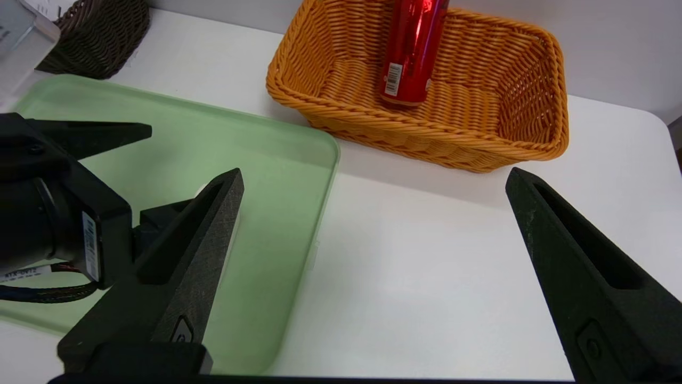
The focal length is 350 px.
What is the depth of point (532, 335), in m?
0.32
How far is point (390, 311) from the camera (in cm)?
32.1
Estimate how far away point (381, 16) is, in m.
0.43
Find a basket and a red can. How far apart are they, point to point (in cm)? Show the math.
Basket: pixel (488, 123), depth ~ 42.4 cm
Red can: pixel (417, 22), depth ~ 36.1 cm
Offset in the image plane ~ 13.7 cm
Depth offset = 42.4 - 36.1 = 6.3 cm
Straight-line distance = sqrt(offset in the image plane**2 + depth offset**2) = sqrt(13.7**2 + 6.3**2) = 15.1 cm
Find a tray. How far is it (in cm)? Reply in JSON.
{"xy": [209, 140], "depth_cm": 40.2}
